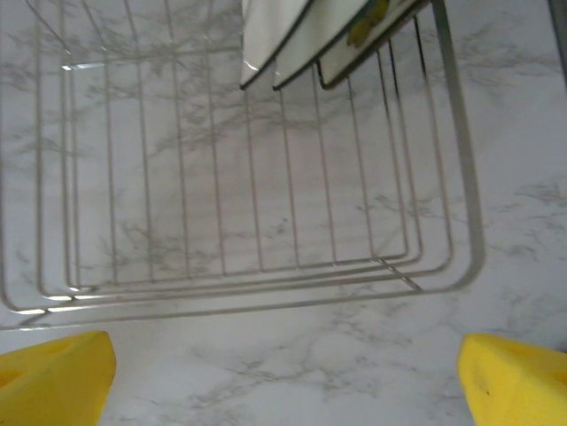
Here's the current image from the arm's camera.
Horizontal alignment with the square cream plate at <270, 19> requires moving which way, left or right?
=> left
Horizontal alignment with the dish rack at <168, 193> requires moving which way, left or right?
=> left
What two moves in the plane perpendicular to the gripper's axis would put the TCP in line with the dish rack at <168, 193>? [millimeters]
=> 107 left / 41 down
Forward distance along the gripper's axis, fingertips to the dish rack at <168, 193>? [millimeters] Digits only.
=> 226
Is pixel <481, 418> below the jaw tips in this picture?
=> yes
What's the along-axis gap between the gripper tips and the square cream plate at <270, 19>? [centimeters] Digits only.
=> 19.7
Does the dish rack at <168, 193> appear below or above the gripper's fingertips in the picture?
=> above
